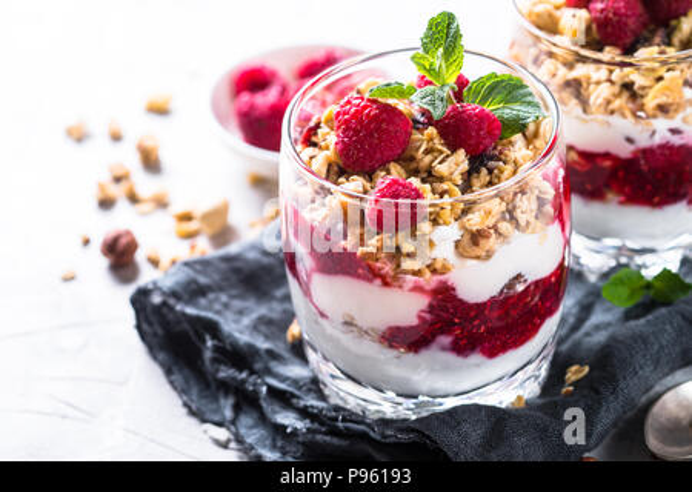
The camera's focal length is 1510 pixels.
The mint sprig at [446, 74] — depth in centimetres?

That's 44.4 centimeters.

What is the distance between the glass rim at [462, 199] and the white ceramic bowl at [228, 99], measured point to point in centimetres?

Close to 21.7 centimeters.

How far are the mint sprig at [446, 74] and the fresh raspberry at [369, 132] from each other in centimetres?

approx 3.2 centimeters

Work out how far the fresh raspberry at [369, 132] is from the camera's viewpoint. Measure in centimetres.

Somewhere near 43.0 centimeters.

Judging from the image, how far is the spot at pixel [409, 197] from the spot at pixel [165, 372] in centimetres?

Around 13.3 centimeters.

